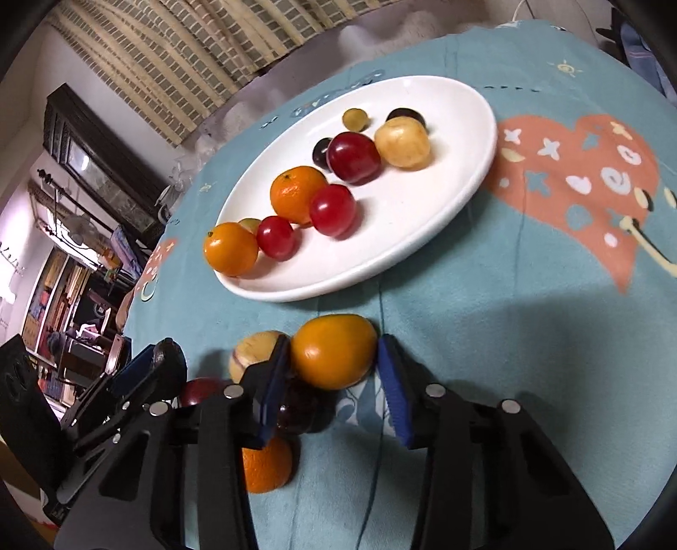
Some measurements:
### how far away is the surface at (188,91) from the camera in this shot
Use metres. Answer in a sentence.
The range from the camera to the surface at (188,91) is 0.773 m.

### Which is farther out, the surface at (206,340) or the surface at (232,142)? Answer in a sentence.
Measured from the camera, the farther of the surface at (206,340) and the surface at (232,142) is the surface at (232,142).

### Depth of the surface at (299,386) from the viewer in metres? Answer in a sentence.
In this image, the depth of the surface at (299,386) is roughly 0.116 m.

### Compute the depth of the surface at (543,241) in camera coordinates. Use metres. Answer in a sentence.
The z-distance from the camera to the surface at (543,241) is 0.097 m.

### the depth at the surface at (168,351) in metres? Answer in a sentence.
The distance between the lens and the surface at (168,351) is 0.145 m.

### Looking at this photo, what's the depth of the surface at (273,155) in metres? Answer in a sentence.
The z-distance from the camera to the surface at (273,155) is 0.274 m.

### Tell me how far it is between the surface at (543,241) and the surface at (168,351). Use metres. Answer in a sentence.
Measured point to point, the surface at (543,241) and the surface at (168,351) are 0.231 m apart.

